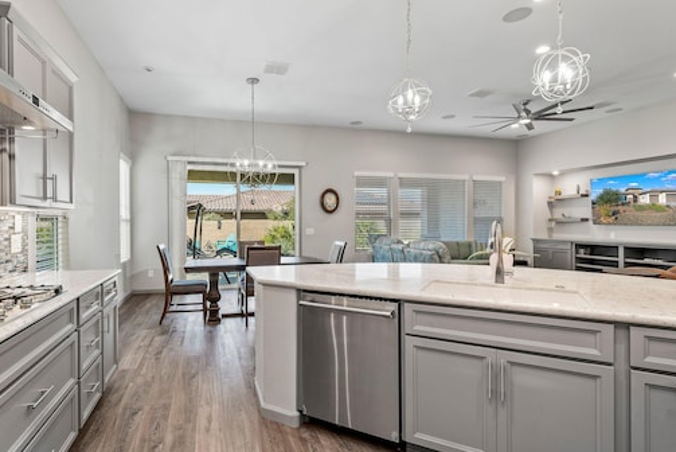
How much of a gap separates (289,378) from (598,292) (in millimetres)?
1768

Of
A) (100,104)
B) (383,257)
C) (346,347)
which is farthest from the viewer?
(383,257)

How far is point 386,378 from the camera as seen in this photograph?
2.05m

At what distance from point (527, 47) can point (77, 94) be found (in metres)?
4.65

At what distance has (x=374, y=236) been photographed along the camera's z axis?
300 inches

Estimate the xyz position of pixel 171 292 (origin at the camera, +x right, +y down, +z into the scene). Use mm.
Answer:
(-2054, 813, 4365)

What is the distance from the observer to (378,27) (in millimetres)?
3566

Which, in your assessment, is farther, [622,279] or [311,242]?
[311,242]

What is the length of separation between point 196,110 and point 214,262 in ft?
9.67

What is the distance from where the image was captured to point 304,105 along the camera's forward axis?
5896mm

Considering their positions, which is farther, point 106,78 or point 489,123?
point 489,123

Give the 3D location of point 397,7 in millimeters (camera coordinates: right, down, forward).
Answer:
(497, -1899, 3246)

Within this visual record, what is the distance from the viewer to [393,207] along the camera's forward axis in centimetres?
779

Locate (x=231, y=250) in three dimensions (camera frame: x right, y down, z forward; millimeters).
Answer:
(-2021, 464, 6796)

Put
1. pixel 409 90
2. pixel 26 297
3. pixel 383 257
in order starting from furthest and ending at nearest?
pixel 383 257 > pixel 409 90 > pixel 26 297

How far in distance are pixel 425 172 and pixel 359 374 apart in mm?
6498

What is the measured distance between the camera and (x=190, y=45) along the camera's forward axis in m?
3.74

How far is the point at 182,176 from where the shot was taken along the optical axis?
6231 millimetres

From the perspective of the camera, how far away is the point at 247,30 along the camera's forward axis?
11.5ft

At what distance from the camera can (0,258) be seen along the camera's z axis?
2196 millimetres

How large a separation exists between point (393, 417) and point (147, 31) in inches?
154

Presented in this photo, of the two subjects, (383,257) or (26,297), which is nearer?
(26,297)

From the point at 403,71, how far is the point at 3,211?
14.1 ft
